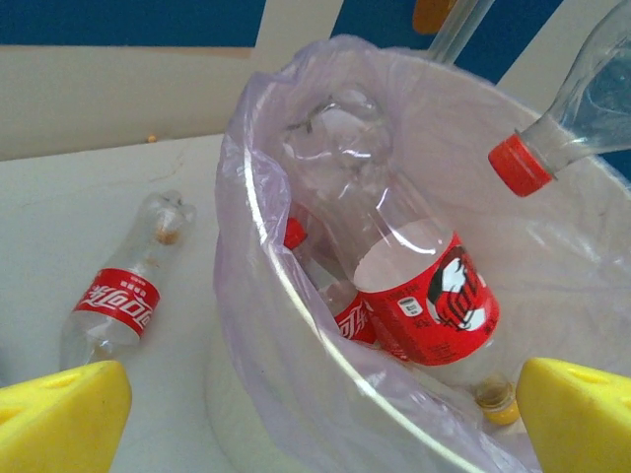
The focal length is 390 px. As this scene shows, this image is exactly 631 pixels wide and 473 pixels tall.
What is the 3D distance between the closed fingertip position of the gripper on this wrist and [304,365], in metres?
0.038

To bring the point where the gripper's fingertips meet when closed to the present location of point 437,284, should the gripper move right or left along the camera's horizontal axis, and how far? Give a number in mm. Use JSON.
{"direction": "right", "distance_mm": 66}

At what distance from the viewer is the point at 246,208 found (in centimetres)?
13.9

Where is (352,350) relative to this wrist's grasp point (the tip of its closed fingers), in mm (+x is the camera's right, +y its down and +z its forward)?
(10, 0, 24)

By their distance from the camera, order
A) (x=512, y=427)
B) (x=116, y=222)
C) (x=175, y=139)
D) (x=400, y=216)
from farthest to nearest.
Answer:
(x=175, y=139)
(x=116, y=222)
(x=512, y=427)
(x=400, y=216)

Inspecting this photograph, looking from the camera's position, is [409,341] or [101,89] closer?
[409,341]

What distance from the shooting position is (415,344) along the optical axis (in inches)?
9.18

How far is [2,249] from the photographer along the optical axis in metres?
0.386

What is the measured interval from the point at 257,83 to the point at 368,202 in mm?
91

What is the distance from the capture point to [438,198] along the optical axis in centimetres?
33.5

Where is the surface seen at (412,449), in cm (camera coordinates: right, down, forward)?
(2.9, 6.4, 11.4)

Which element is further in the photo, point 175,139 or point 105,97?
point 175,139

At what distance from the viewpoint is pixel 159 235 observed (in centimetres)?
45.4

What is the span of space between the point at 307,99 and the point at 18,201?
1.272 feet

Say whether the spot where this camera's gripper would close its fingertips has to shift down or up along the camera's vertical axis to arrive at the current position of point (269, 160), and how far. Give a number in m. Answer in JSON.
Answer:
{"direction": "up", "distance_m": 0.065}

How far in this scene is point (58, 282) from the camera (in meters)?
0.386

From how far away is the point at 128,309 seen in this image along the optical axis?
1.109ft

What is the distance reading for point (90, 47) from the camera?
0.417 metres

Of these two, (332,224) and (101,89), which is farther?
(101,89)

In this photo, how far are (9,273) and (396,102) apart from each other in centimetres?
39.3

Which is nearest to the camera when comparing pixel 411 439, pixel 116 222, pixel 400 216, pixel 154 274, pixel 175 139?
pixel 411 439

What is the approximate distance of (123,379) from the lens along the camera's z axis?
93mm

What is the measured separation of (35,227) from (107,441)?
16.36 inches

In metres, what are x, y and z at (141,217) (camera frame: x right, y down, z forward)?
(-0.208, -0.022, 0.460)

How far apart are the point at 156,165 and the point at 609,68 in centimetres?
49.2

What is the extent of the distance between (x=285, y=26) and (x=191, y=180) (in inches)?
9.72

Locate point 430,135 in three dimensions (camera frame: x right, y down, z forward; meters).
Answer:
(0.085, -0.075, 0.289)
